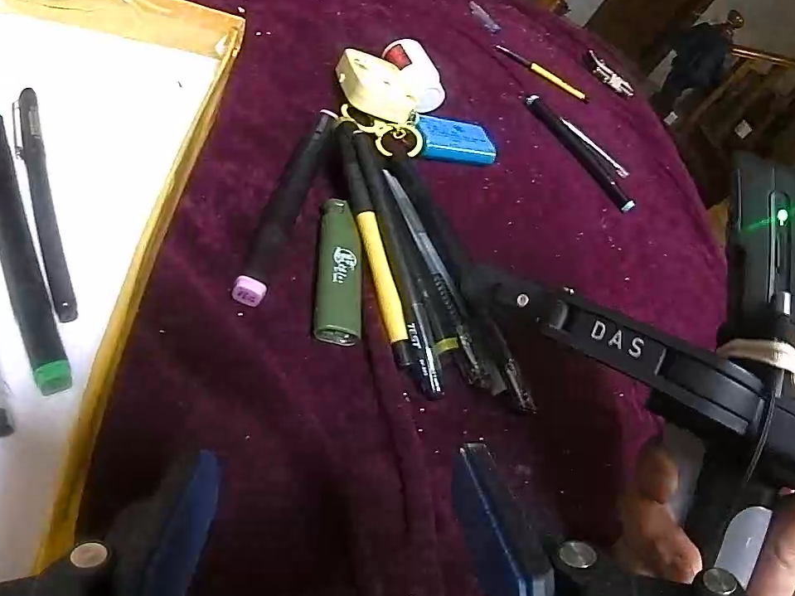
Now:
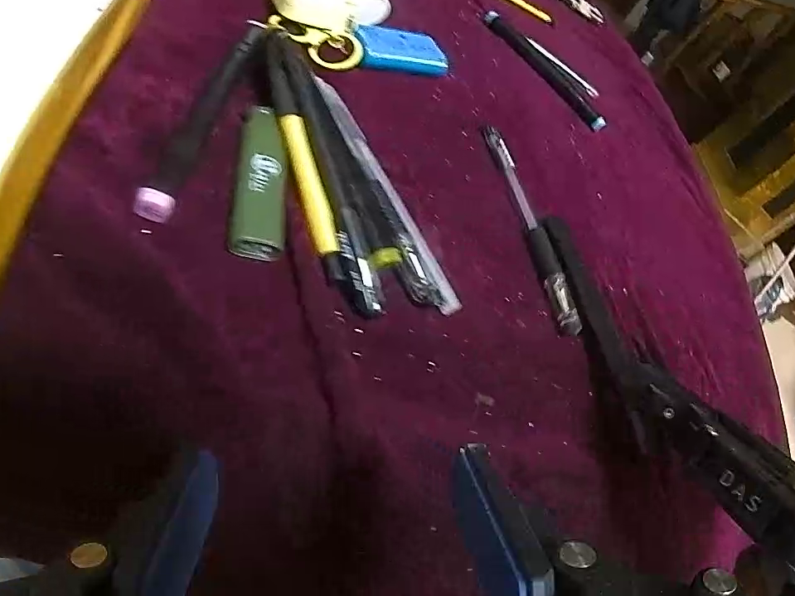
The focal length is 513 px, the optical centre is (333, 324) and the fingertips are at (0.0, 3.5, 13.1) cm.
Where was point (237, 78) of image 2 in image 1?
[314, 170]
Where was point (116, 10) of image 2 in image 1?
[210, 97]
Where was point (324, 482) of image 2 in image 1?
[391, 545]
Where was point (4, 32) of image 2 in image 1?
[94, 102]
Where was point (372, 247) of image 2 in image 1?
[436, 337]
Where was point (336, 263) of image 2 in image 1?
[405, 350]
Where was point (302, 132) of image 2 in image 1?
[375, 227]
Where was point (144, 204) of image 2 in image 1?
[241, 290]
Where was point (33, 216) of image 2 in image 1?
[138, 293]
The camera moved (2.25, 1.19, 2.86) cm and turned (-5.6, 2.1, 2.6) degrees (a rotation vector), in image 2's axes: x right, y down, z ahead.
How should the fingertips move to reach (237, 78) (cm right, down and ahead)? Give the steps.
In image 1: (314, 170)
Lens distortion: too large to triangulate
Estimated depth: about 22.1 cm
Right of the camera: about -4.5 cm
Down from the camera: about -11.7 cm
From the fingertips = (right, down, depth) - fingertips = (-4.5, -11.7, 22.1) - (0.0, 3.5, 13.1) = (-4.5, -15.2, 9.0) cm
If I closed now, would that point be between the fingertips? no
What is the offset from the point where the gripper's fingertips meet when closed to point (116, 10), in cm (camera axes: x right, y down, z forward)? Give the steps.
In image 1: (210, 97)
Lens distortion: too large to triangulate
Estimated depth: about 17.3 cm
Right of the camera: about -9.2 cm
Down from the camera: about -13.3 cm
From the fingertips = (right, down, depth) - fingertips = (-9.2, -13.3, 17.3) - (0.0, 3.5, 13.1) = (-9.2, -16.8, 4.2) cm
If I closed now, would that point be between the fingertips? no
